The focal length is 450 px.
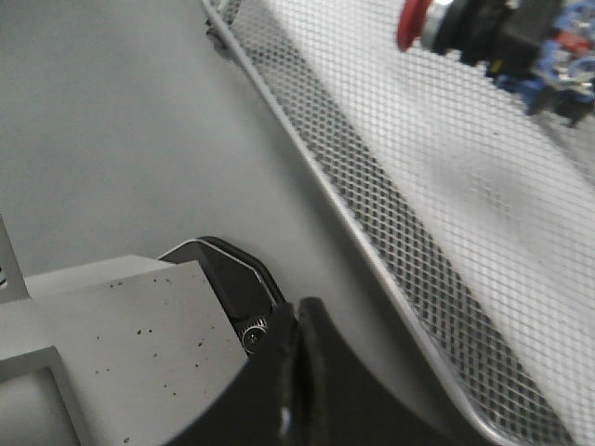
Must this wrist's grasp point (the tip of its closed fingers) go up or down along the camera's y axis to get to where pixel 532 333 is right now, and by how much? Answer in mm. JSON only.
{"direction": "down", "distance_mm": 31}

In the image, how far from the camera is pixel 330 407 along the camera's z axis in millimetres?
69

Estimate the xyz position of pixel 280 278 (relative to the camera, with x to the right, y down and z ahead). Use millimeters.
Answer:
(-46, 144, 1008)

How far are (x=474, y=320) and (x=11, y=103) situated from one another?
1.341 meters

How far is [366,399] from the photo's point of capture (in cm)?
7.1

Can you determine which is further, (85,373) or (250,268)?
(250,268)

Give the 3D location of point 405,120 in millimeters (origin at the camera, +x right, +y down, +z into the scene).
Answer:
(64, -57, 280)

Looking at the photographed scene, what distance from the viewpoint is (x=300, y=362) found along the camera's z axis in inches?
3.67

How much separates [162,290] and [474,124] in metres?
0.566

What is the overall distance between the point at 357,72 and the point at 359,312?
743mm

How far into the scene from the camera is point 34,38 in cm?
125.2

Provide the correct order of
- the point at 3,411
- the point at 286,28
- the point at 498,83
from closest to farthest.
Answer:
the point at 498,83
the point at 286,28
the point at 3,411

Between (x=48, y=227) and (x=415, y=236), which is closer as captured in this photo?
(x=415, y=236)

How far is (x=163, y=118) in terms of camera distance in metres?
1.135

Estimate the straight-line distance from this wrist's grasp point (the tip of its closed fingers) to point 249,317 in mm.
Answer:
770

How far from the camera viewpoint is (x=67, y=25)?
4.079ft

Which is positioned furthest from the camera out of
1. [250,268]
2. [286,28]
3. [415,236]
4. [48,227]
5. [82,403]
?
[48,227]

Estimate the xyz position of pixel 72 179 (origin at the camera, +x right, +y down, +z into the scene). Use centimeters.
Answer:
(-56.7, -8.3, 113.6)

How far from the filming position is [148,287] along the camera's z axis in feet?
2.237

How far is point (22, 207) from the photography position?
3.741 ft

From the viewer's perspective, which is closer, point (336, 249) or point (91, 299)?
point (91, 299)

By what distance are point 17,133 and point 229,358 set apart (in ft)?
2.900

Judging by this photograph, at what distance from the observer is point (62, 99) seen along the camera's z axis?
1.191 metres

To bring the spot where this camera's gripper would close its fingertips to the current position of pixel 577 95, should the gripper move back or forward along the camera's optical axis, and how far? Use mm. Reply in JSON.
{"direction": "forward", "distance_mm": 38}

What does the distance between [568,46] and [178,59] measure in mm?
1138

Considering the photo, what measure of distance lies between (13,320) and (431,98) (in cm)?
45.3

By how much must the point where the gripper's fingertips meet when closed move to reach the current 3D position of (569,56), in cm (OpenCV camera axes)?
(9.0, -8.5, 3.7)
